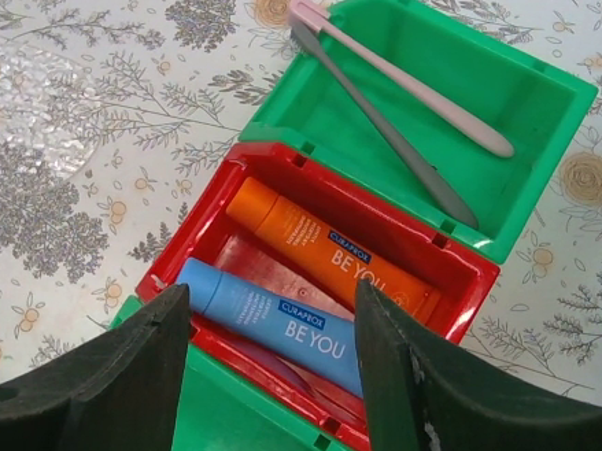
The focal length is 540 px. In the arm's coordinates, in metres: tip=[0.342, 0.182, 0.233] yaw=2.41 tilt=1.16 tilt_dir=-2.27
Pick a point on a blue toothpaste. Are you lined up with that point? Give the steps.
Blue toothpaste: pixel (310, 337)
Spot straight below the gripper: (299, 343)
Error right in the image ≈ 0.007 m
Error up in the image ≈ 0.004 m
Image right, in the arm's axes = (cos(yaw), sin(yaw)) = (cos(2.41), sin(2.41)) = (-0.744, 0.668)
Image up, in the arm's axes = (-sin(yaw), cos(yaw)) = (-0.668, -0.744)
Move = error right × image right + error up × image up = 0.007 × (-0.744, 0.668) + 0.004 × (-0.668, -0.744) = (-0.008, 0.002) m
Goal = tip + move = (0.342, 0.182) + (-0.008, 0.002) = (0.334, 0.184) m
Distance to move = √((-0.008)² + 0.002²) = 0.008 m
Lined up (within 0.02 m)? 0.008 < 0.02, so yes
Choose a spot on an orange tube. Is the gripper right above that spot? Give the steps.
Orange tube: pixel (332, 257)
Spot straight below the gripper: (299, 343)
Error right in the image ≈ 0.021 m
Error up in the image ≈ 0.051 m
Image right, in the arm's axes = (cos(yaw), sin(yaw)) = (cos(2.41), sin(2.41)) = (-0.744, 0.668)
Image up, in the arm's axes = (-sin(yaw), cos(yaw)) = (-0.668, -0.744)
Move = error right × image right + error up × image up = 0.021 × (-0.744, 0.668) + 0.051 × (-0.668, -0.744) = (-0.050, -0.024) m
Goal = tip + move = (0.342, 0.182) + (-0.050, -0.024) = (0.292, 0.158) m
Distance to move = √((-0.050)² + (-0.024)²) = 0.055 m
Lined up (within 0.02 m)? 0.055 ≥ 0.02, so no
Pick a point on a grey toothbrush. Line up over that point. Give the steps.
Grey toothbrush: pixel (423, 170)
Spot straight below the gripper: (299, 343)
Error right in the image ≈ 0.082 m
Error up in the image ≈ 0.112 m
Image right, in the arm's axes = (cos(yaw), sin(yaw)) = (cos(2.41), sin(2.41)) = (-0.744, 0.668)
Image up, in the arm's axes = (-sin(yaw), cos(yaw)) = (-0.668, -0.744)
Move = error right × image right + error up × image up = 0.082 × (-0.744, 0.668) + 0.112 × (-0.668, -0.744) = (-0.136, -0.029) m
Goal = tip + move = (0.342, 0.182) + (-0.136, -0.029) = (0.206, 0.153) m
Distance to move = √((-0.136)² + (-0.029)²) = 0.139 m
Lined up before moving (within 0.02 m)? 0.139 ≥ 0.02, so no
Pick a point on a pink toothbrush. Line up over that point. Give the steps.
Pink toothbrush: pixel (305, 10)
Spot straight below the gripper: (299, 343)
Error right in the image ≈ 0.008 m
Error up in the image ≈ 0.214 m
Image right, in the arm's axes = (cos(yaw), sin(yaw)) = (cos(2.41), sin(2.41)) = (-0.744, 0.668)
Image up, in the arm's axes = (-sin(yaw), cos(yaw)) = (-0.668, -0.744)
Move = error right × image right + error up × image up = 0.008 × (-0.744, 0.668) + 0.214 × (-0.668, -0.744) = (-0.149, -0.154) m
Goal = tip + move = (0.342, 0.182) + (-0.149, -0.154) = (0.193, 0.028) m
Distance to move = √((-0.149)² + (-0.154)²) = 0.214 m
Lined up before moving (within 0.02 m)? 0.214 ≥ 0.02, so no
